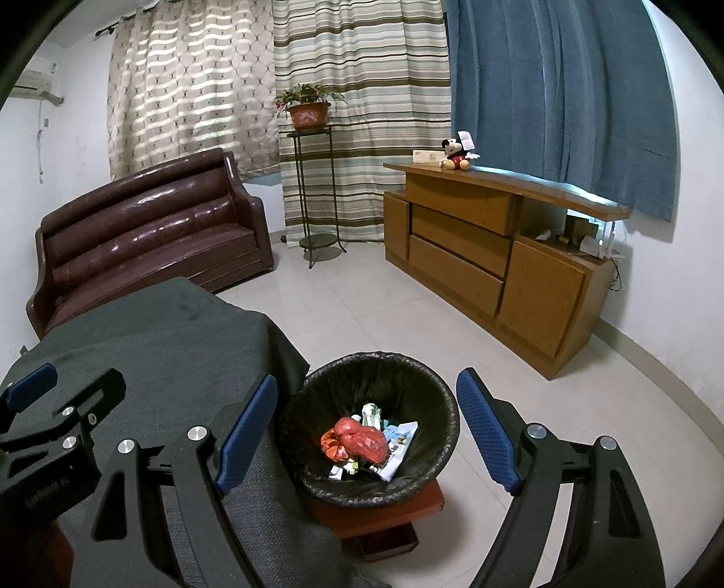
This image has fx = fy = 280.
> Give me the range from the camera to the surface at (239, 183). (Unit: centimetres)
Close to 187.5 cm.
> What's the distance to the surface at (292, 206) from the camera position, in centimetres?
Roughly 215.5 cm from the viewpoint.
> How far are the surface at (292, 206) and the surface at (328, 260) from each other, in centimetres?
Best guess: 61.5 cm.
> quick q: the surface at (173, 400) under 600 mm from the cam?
Yes
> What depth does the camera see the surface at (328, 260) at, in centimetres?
I'd say 199.2 cm.
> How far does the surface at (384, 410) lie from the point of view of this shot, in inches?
Estimated at 18.2 in.
